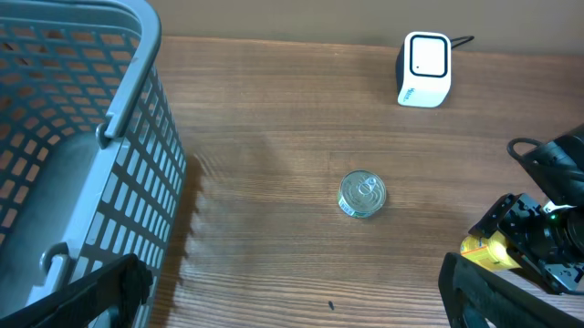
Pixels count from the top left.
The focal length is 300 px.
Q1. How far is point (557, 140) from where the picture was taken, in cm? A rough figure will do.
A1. 27 cm

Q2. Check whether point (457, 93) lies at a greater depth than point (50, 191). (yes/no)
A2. yes

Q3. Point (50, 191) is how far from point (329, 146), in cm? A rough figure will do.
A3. 47 cm

